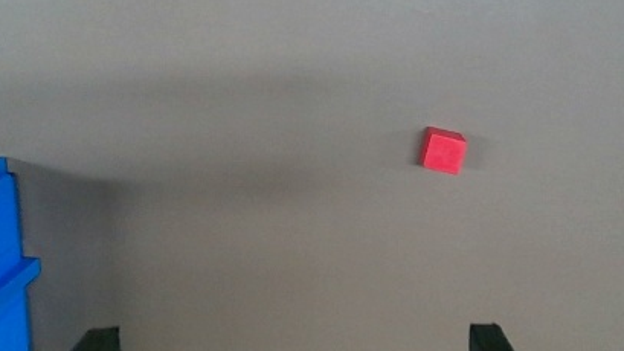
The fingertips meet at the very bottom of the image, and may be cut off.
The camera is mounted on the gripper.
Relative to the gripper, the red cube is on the right.
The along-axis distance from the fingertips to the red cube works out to 0.41 metres.
